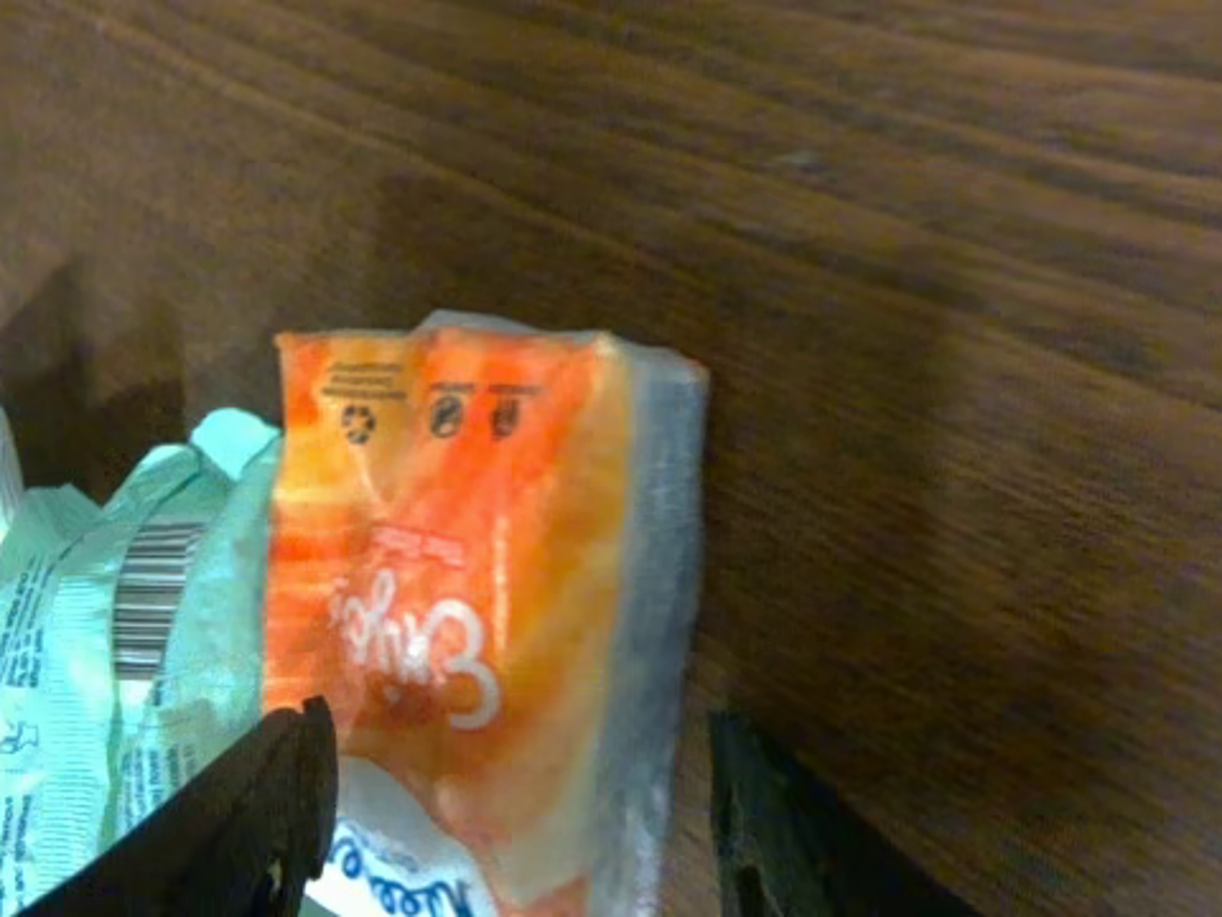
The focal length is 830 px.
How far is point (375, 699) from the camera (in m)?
0.09
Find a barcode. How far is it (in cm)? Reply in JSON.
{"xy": [164, 543], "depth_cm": 11.9}
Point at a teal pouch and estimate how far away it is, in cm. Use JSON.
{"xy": [118, 635], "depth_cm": 11.7}
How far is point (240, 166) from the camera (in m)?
0.15
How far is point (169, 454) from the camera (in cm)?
13.3
